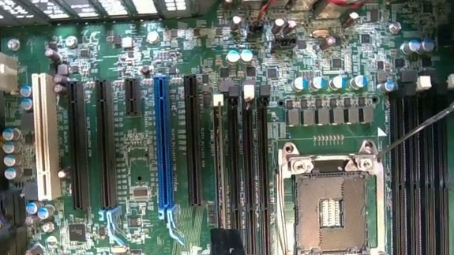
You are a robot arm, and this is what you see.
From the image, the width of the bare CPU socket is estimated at 4.8 cm.
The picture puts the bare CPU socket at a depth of 22.0 cm.
